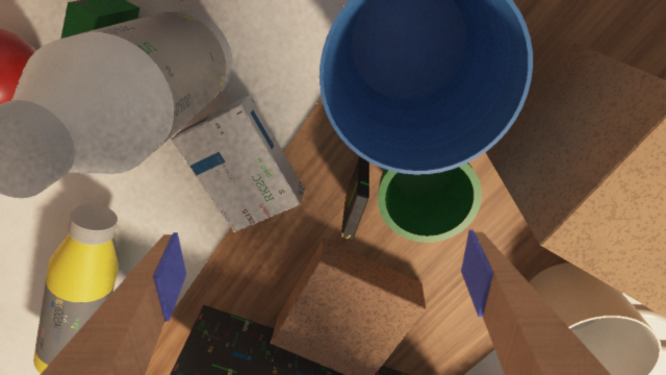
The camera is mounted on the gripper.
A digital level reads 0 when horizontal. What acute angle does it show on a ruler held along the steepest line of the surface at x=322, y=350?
Roughly 0 deg.

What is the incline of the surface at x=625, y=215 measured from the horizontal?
Roughly 0 deg.

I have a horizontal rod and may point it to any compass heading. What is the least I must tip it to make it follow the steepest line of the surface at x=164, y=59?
Roughly 90 deg.

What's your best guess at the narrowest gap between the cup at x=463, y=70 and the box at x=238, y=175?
Roughly 0.065 meters.

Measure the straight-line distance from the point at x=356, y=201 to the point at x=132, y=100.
Roughly 0.132 meters.

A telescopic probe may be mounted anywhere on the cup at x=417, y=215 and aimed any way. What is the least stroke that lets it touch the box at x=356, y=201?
Roughly 0.005 meters.

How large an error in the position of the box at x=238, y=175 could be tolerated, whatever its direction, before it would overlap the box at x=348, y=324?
Roughly 0.041 meters.

